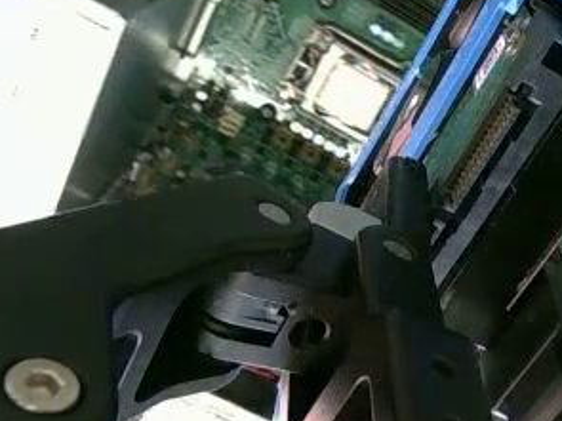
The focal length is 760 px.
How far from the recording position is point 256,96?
0.457 metres

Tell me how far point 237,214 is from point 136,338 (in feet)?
0.078

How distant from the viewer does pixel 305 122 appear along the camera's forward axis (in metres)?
0.457

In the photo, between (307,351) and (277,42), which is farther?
(277,42)

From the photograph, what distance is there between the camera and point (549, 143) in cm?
12.8

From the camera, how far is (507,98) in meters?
0.132

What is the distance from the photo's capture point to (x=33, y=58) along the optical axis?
0.318 meters

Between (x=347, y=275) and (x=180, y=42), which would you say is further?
(x=180, y=42)

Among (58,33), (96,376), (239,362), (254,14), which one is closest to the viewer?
(96,376)

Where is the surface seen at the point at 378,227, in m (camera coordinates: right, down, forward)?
(0.016, 0.003, 0.120)

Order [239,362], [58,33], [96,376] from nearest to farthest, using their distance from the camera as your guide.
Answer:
1. [96,376]
2. [239,362]
3. [58,33]

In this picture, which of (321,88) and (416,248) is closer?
(416,248)

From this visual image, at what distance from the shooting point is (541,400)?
118 millimetres

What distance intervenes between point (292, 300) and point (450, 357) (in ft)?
0.084

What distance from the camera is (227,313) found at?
0.351 feet

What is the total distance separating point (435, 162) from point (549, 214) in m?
0.026

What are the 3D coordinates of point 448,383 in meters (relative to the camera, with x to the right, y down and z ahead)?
(0.020, 0.020, 0.085)

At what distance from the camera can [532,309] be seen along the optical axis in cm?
13.2

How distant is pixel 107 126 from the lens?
1.206 feet

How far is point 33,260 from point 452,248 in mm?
77

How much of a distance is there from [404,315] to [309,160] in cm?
36.8

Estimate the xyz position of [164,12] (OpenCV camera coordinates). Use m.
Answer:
(-0.051, -0.090, 0.370)

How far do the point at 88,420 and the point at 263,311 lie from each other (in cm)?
4.0
